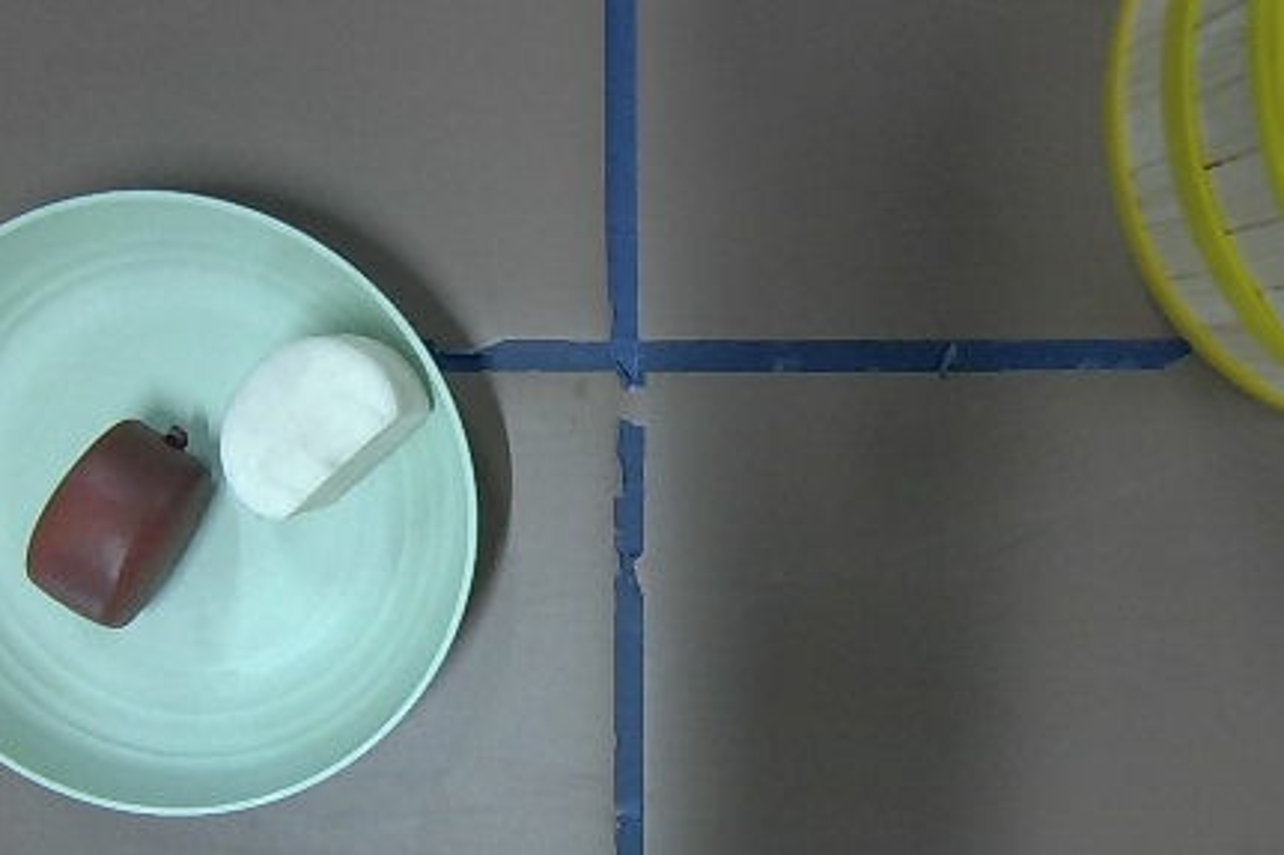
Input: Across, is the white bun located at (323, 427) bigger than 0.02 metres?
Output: yep
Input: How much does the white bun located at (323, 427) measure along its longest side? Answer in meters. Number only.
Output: 0.065
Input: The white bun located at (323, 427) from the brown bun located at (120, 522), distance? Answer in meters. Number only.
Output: 0.070
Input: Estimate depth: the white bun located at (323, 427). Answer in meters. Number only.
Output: 0.415
